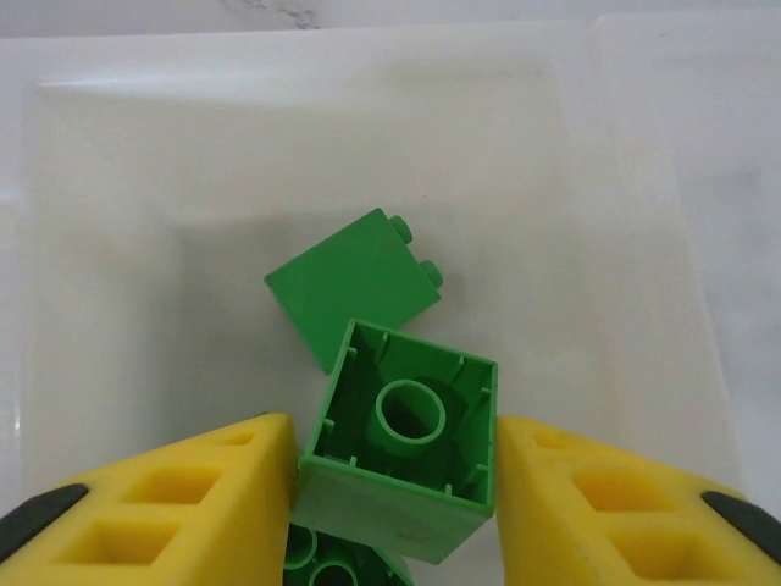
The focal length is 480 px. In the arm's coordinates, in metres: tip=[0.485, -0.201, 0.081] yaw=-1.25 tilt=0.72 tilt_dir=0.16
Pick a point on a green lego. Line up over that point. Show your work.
Green lego: pixel (391, 487)
Where the gripper would land: (393, 439)
Gap right in the picture ≈ -0.003 m
Gap up in the picture ≈ -0.006 m
Picture right, in the arm's axes = (cos(yaw), sin(yaw)) = (cos(-1.25), sin(-1.25)) = (0.315, -0.949)
Picture up, in the arm's axes = (-sin(yaw), cos(yaw)) = (0.949, 0.315)
Move = gap right × picture right + gap up × picture up = -0.003 × (0.315, -0.949) + (-0.006) × (0.949, 0.315) = (-0.007, 0.001) m
Goal = tip + move = (0.485, -0.201) + (-0.007, 0.001) = (0.478, -0.200) m
Distance to move = √((-0.007)² + 0.001²) = 0.007 m
Lined up to begin with (within 0.02 m)? 0.007 < 0.02, so yes
